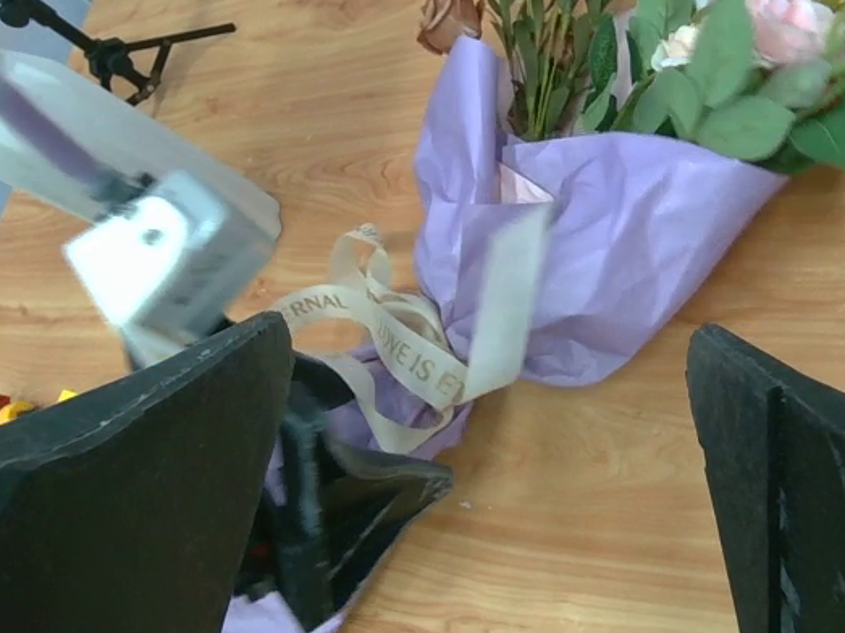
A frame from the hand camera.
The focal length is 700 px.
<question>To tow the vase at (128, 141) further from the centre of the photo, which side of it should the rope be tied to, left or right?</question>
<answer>Left</answer>
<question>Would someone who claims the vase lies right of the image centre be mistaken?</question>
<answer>Yes</answer>
